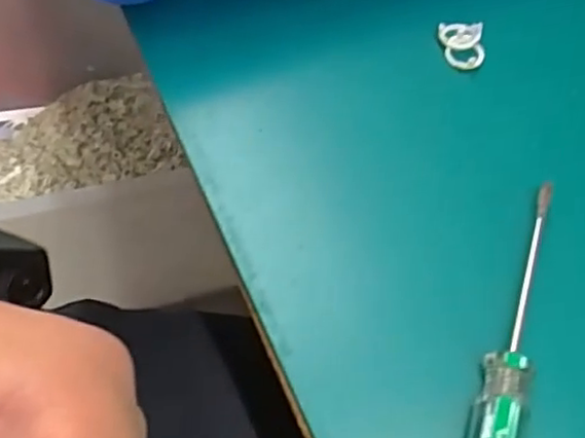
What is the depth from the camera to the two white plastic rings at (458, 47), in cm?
25.4
